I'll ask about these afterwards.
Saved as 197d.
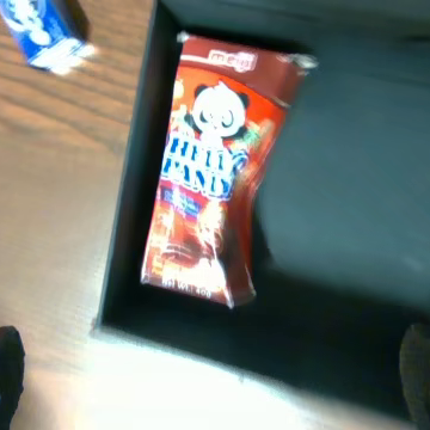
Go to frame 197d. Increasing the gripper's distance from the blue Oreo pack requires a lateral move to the right.
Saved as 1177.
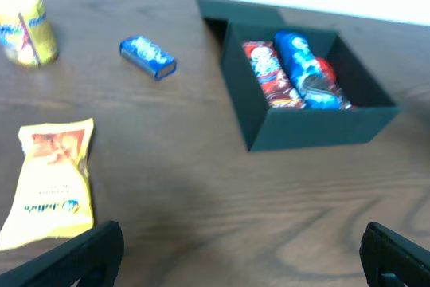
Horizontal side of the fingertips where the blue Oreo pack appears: left
